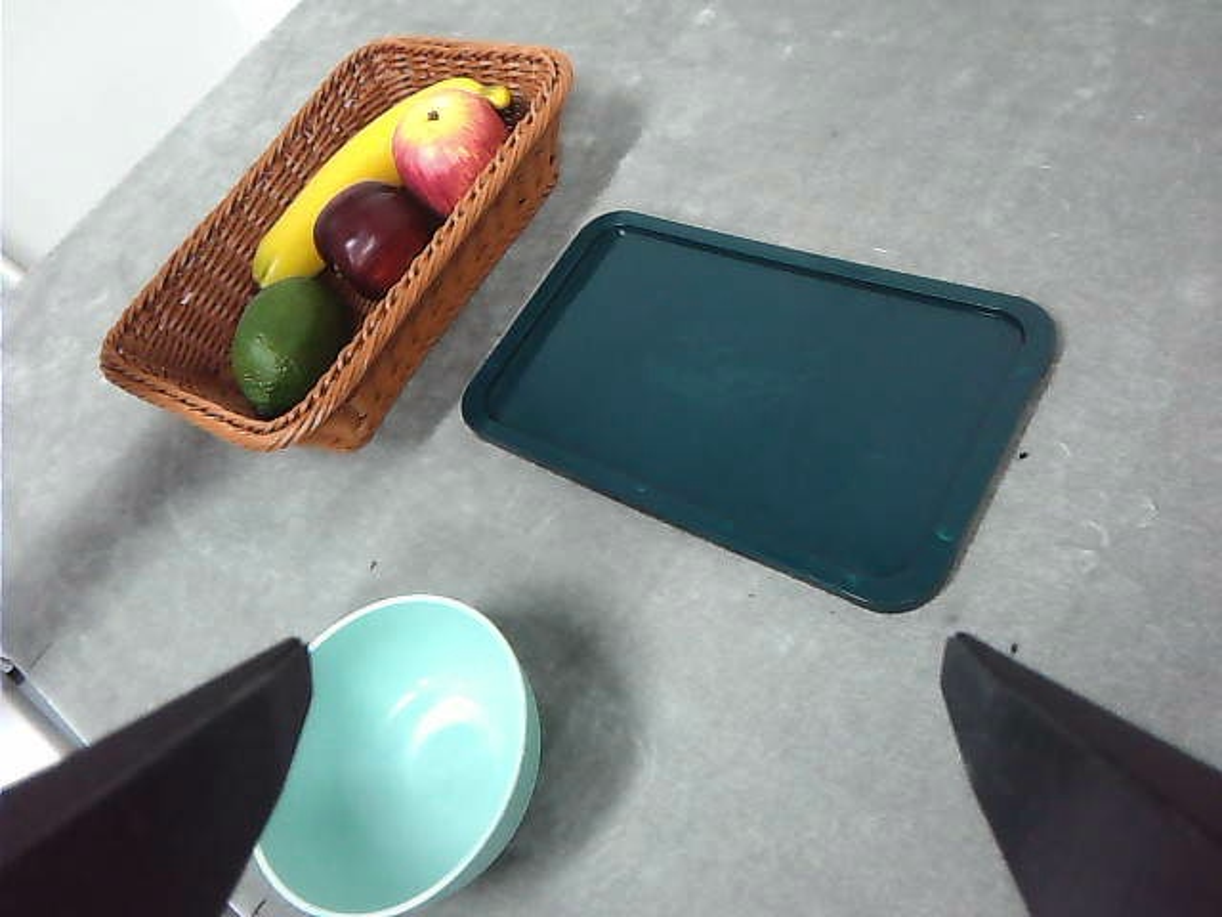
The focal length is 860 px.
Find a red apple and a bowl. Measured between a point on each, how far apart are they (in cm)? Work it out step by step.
Red apple: at (447, 138), depth ≈ 48.5 cm
Bowl: at (409, 784), depth ≈ 37.1 cm
Offset in the image plane ≈ 31.9 cm
Depth offset = 48.5 - 37.1 = 11.4 cm
Total distance = √(offset in the image plane² + depth offset²) = √(31.9² + 11.4²) = 33.9 cm
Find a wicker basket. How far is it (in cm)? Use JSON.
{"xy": [167, 348], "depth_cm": 52.4}
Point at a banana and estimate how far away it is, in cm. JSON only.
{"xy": [287, 253], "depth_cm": 51.5}
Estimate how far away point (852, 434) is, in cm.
38.9
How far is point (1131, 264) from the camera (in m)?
0.39
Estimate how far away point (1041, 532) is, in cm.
34.6
